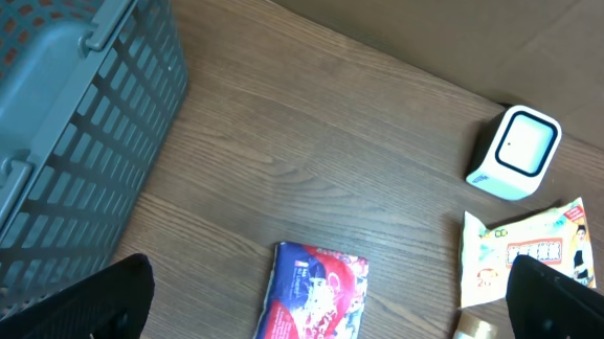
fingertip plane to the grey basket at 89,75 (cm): 17.8
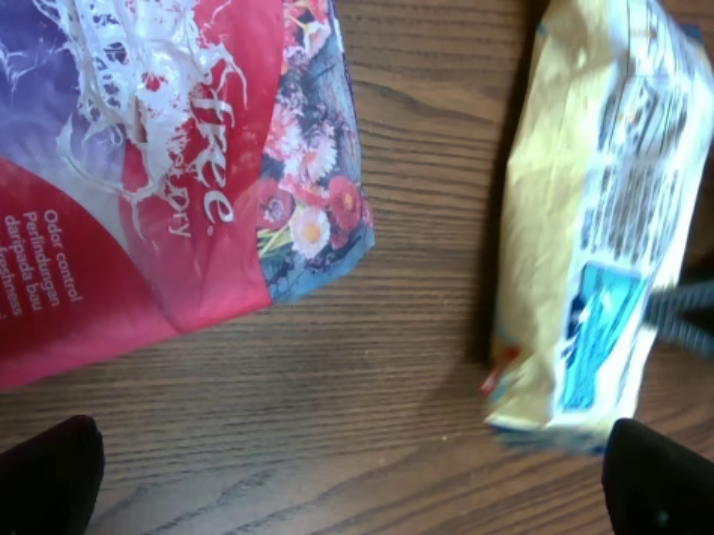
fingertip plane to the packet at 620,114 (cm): 14.5
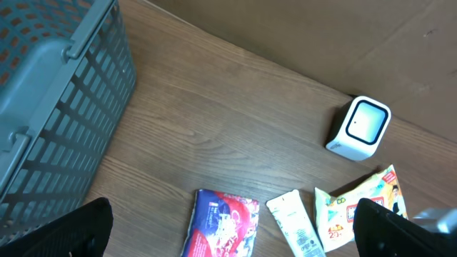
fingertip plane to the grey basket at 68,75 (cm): 17.9
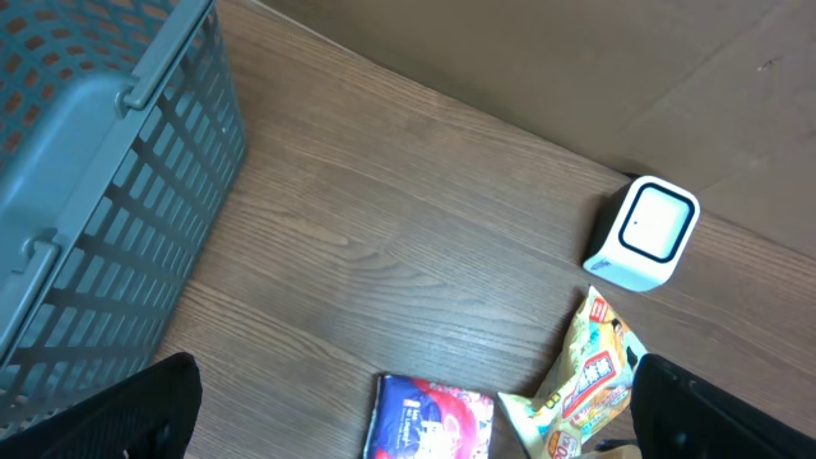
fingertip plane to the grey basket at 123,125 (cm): 18.5
